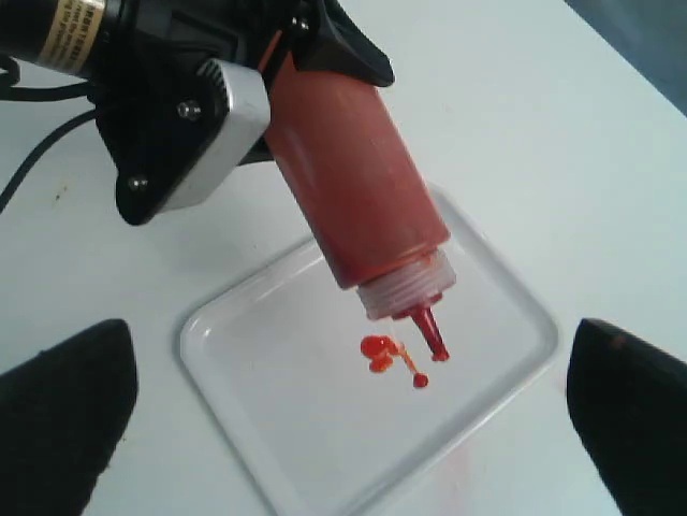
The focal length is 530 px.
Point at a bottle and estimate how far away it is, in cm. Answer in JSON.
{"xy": [335, 142], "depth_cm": 22.9}
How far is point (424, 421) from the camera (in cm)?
40.2
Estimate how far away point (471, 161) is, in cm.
49.8
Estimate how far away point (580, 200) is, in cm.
49.3
